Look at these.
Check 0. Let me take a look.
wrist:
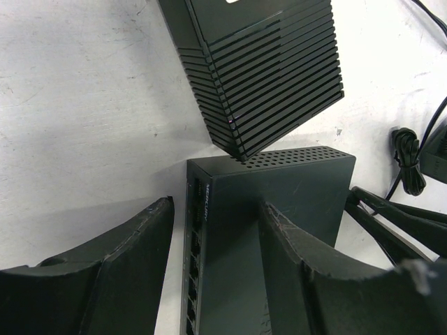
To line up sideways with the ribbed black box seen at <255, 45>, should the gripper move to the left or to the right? Right.
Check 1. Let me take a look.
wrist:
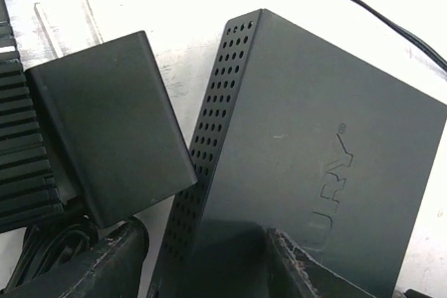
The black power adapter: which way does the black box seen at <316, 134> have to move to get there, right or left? Left.
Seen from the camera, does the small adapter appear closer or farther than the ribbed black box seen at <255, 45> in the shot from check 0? Farther.
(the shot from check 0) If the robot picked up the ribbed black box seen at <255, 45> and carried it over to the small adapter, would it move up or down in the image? Down.
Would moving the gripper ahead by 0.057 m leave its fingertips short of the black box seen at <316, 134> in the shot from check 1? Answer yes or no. No.
